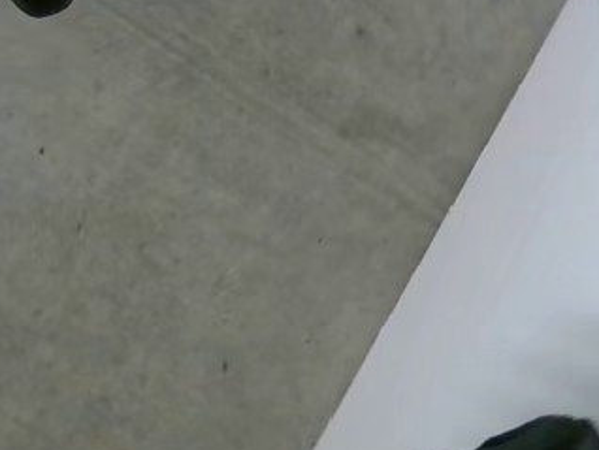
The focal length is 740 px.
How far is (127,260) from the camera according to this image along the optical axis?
1.991 feet

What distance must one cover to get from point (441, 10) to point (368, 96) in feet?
0.358

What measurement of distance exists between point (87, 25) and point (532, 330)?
421mm

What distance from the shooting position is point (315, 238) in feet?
2.090

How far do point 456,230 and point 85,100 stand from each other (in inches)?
12.63

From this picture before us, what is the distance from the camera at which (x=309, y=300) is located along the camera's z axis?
63.6 centimetres

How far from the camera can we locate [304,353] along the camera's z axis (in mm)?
634

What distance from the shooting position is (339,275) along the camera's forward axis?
2.104 feet

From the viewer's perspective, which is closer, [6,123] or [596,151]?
[596,151]

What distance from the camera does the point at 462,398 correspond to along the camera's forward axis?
43.9 centimetres

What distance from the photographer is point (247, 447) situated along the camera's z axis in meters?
0.625

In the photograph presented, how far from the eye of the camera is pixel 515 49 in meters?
0.675

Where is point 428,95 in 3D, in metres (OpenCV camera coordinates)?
(0.117, -0.118, 0.658)

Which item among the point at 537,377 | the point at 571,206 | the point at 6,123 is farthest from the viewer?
the point at 6,123

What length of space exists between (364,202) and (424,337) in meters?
0.148

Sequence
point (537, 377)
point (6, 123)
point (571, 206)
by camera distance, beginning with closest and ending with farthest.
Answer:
point (537, 377), point (571, 206), point (6, 123)

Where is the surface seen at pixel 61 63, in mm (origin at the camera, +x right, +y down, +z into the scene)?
(-192, -131, 597)

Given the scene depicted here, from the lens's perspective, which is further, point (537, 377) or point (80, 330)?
point (80, 330)

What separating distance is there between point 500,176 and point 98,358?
1.154 ft

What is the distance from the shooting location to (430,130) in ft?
2.160

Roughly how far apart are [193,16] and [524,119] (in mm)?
292

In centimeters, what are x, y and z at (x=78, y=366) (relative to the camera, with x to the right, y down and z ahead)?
(-17.4, 11.1, 59.9)

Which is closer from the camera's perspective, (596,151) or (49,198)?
(596,151)
